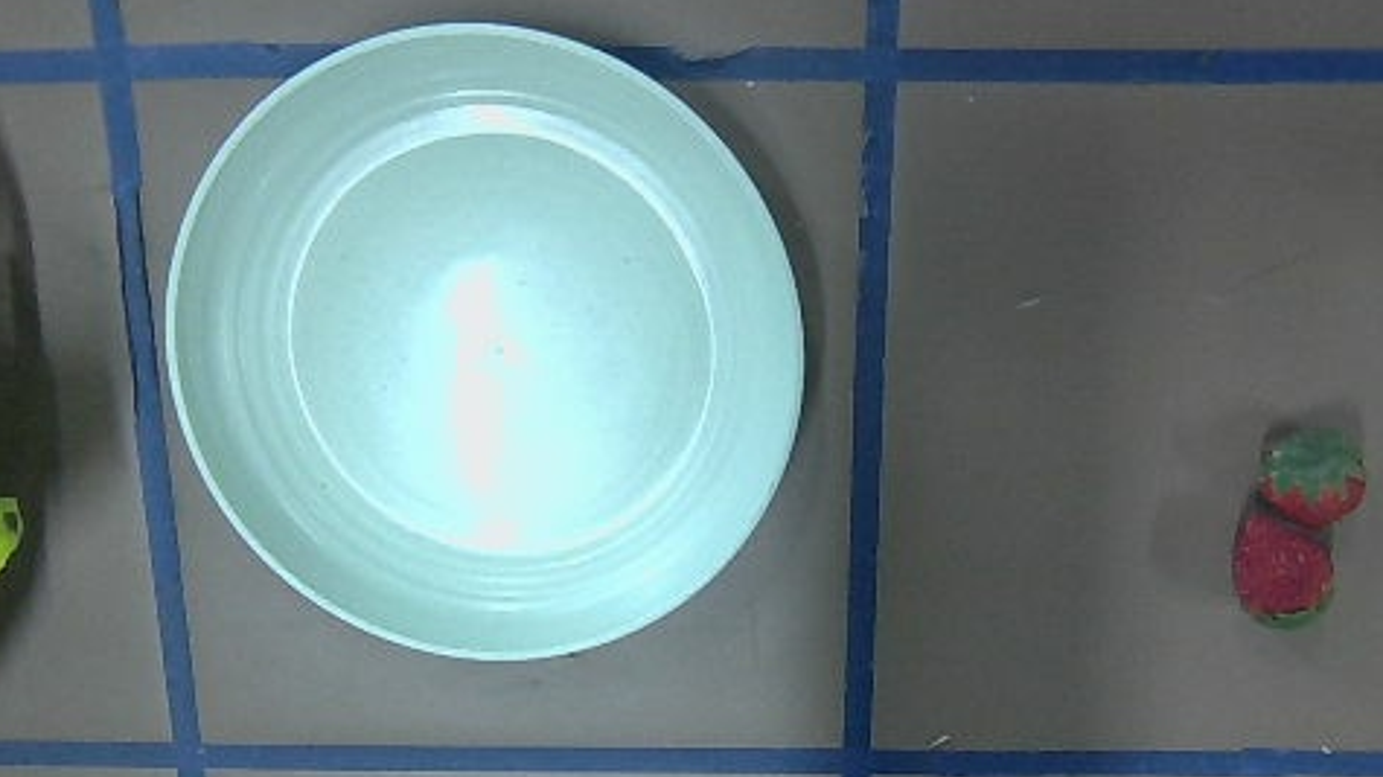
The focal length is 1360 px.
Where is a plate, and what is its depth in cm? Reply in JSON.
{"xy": [487, 309], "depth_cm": 43.7}
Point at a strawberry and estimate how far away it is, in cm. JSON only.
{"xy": [1308, 464], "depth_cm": 43.3}
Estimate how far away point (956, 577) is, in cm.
46.8
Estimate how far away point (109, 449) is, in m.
0.457
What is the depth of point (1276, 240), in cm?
43.5
